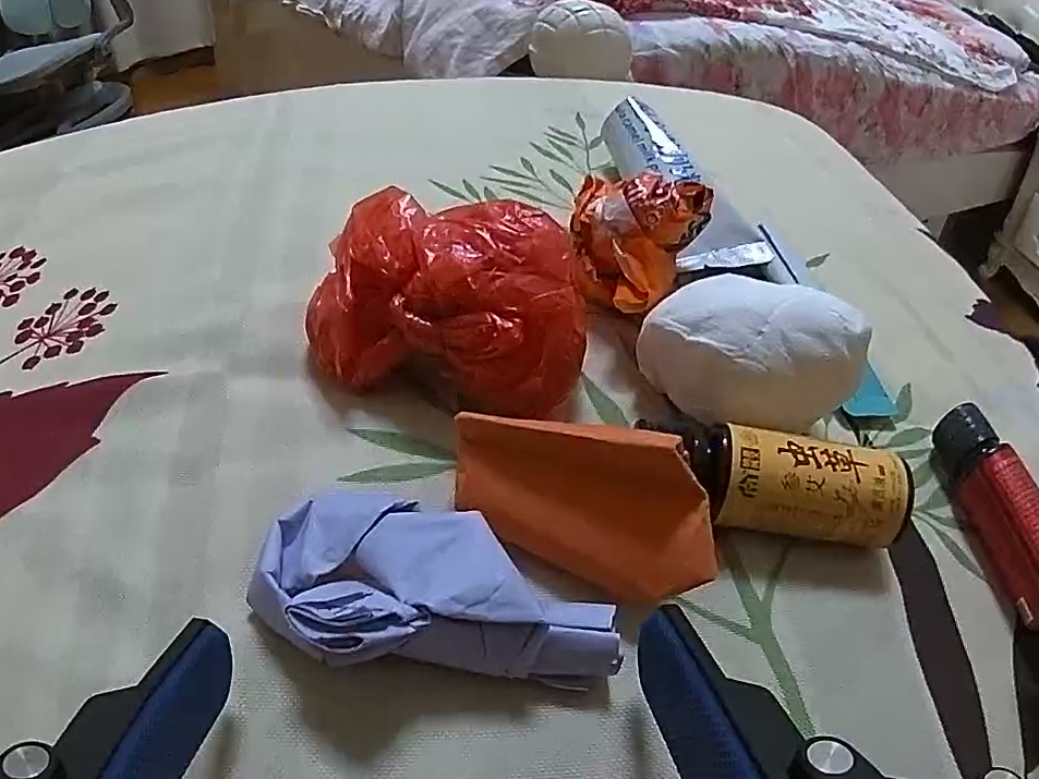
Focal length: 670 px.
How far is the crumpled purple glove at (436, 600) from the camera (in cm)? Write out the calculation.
Physical span: about 3.0 cm
Edges: (431, 664), (445, 509)
Span in the image = sqrt((445 - 431)^2 + (664 - 509)^2) = 156 px
Distance from the camera = focal length * physical span / span in the image = 670 * 3.0 / 156 = 12.9 cm
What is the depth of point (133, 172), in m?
0.282
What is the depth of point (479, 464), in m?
0.145
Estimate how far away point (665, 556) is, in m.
0.126
